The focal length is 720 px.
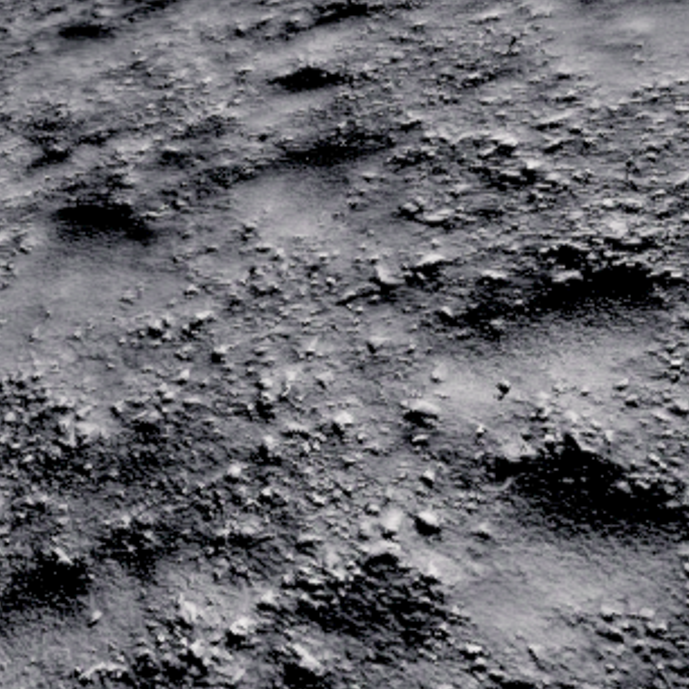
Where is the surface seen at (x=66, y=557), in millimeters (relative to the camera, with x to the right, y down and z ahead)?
(-1254, 955, 3266)

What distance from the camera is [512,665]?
240cm

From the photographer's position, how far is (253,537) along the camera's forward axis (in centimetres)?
303

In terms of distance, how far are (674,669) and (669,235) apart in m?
1.98

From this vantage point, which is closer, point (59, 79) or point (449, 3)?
point (449, 3)

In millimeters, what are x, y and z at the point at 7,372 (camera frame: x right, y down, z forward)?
(-2008, 162, 4295)

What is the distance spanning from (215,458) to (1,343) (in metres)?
2.00

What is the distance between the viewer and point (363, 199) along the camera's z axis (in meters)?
4.34

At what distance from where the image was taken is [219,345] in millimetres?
3858

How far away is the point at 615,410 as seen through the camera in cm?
287

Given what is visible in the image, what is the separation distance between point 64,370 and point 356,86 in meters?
2.93

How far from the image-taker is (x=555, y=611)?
2.46 m

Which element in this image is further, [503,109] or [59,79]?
[59,79]

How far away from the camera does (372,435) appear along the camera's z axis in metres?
3.17

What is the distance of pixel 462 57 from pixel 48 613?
4.35 meters

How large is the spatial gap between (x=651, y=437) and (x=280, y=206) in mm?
2709

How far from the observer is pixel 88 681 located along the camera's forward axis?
9.31 feet

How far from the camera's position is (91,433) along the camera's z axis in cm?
373

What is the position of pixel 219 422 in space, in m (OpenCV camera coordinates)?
(-0.61, 0.37, 3.50)

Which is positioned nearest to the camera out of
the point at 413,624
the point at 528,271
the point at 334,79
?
the point at 413,624

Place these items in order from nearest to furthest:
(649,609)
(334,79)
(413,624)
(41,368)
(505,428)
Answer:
(649,609) < (413,624) < (505,428) < (41,368) < (334,79)

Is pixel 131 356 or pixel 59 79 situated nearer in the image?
pixel 131 356

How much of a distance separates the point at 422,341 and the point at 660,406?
3.58 feet
